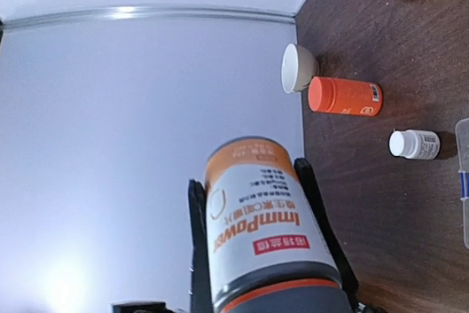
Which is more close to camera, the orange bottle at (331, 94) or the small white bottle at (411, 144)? The small white bottle is nearer the lens.
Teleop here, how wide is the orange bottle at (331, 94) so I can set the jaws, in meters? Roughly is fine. roughly 0.05m
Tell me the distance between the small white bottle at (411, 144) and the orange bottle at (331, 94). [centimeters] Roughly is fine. I'd say 15cm.
